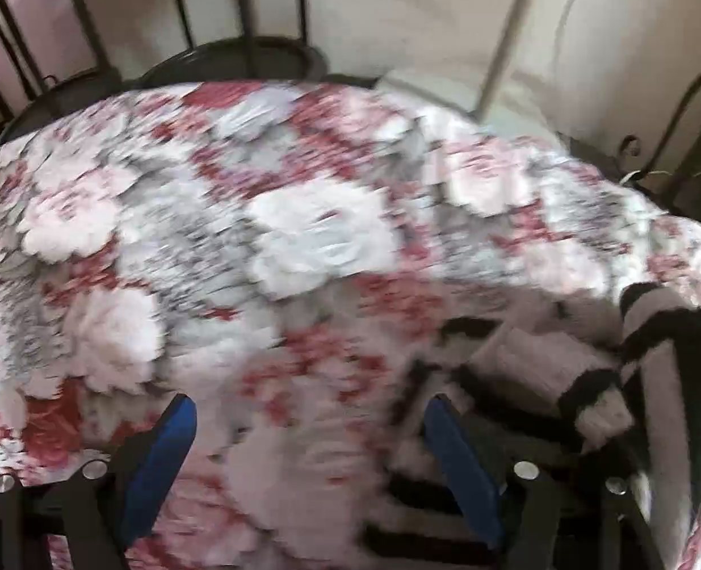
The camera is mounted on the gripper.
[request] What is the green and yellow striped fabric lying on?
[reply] The striped fabric is actually black and a pale greyish colour, and it is lying on a floral surface.
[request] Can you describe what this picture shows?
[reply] A gripper with two blue-padded fingers is above a floral-patterned cloth, with a crumpled striped fabric on the right and dark metal bars in the background.
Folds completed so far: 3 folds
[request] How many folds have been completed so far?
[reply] So far, 3 folds have been completed.
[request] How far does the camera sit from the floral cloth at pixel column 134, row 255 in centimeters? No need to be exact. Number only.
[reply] 20
